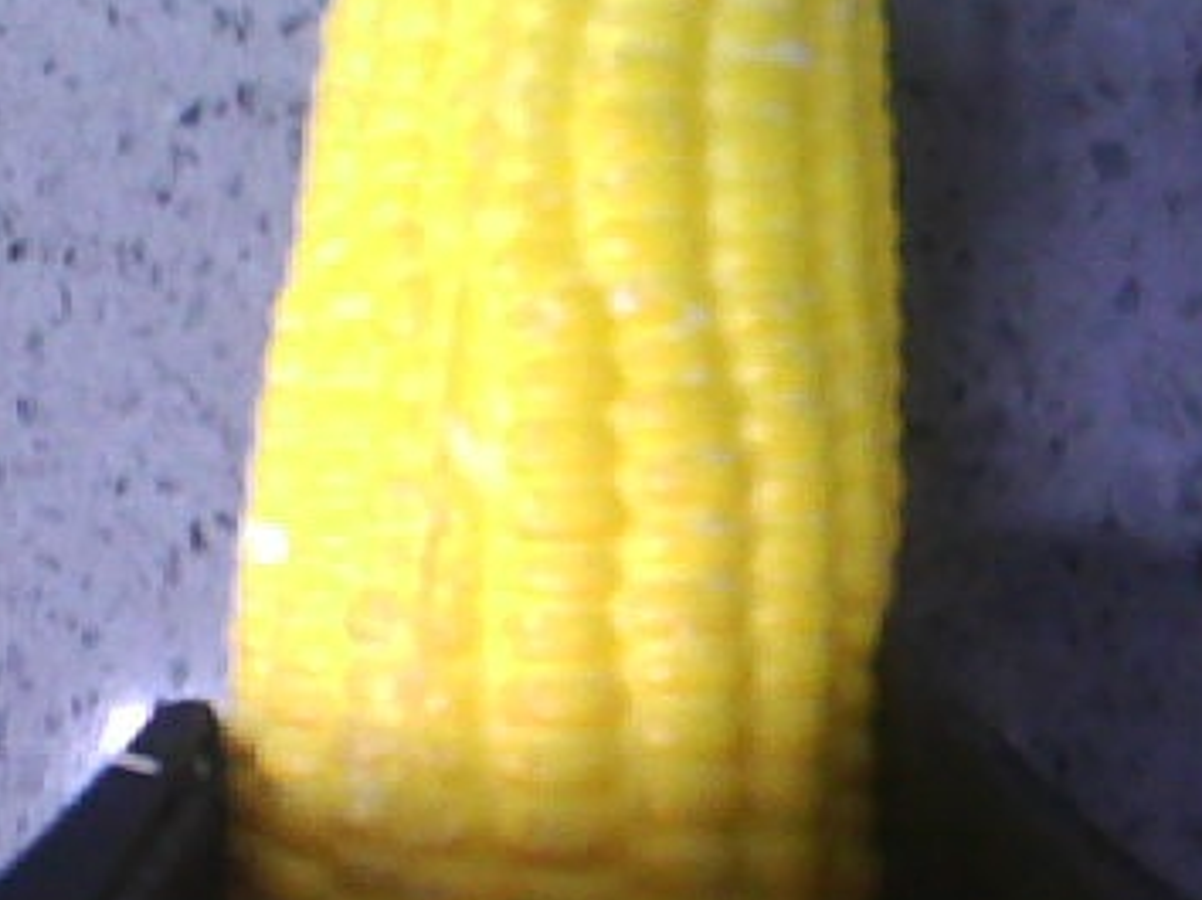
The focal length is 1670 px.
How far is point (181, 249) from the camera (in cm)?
16.0
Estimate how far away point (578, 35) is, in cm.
10.9
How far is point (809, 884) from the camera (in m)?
0.101
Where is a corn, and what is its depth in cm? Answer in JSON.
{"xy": [585, 368], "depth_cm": 10.5}
